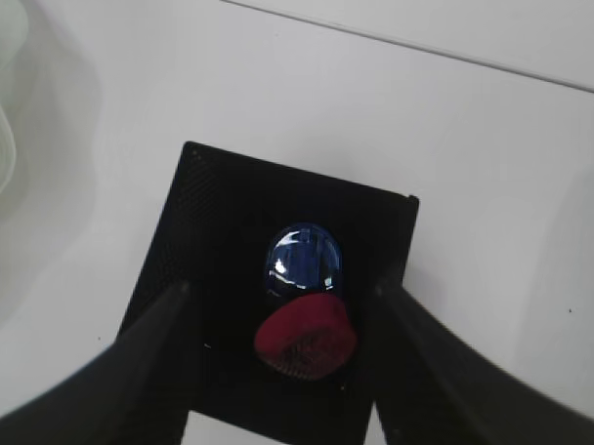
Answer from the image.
Measure the sideways offset of the red-and-blue pencil sharpener @ column 303, row 315 from the jaws.
Right: 0.6 cm.
Based on the wrist camera, what up or down move of the end effector aligns it with the red-and-blue pencil sharpener @ column 303, row 315?
Down: 0.2 cm.
